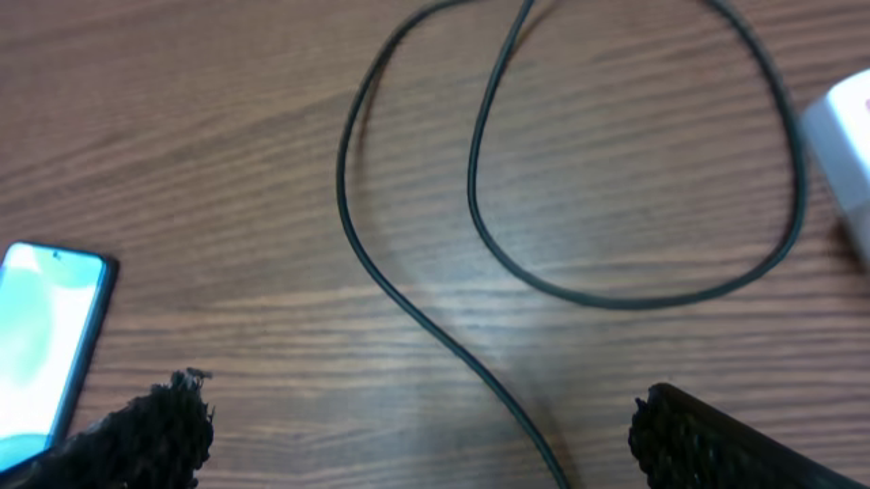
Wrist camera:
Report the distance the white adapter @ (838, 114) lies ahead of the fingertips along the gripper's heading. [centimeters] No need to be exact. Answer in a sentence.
To be level with the white adapter @ (838, 114), the gripper must still advance 13 centimeters.
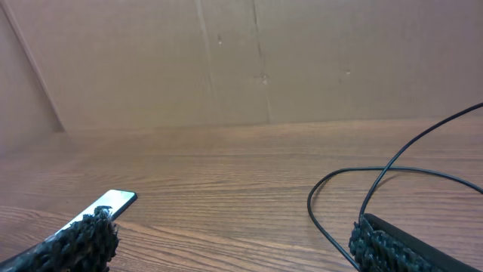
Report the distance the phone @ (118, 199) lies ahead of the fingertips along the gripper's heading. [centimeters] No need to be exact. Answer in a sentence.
To be level with the phone @ (118, 199), the gripper must still advance 29 centimeters.
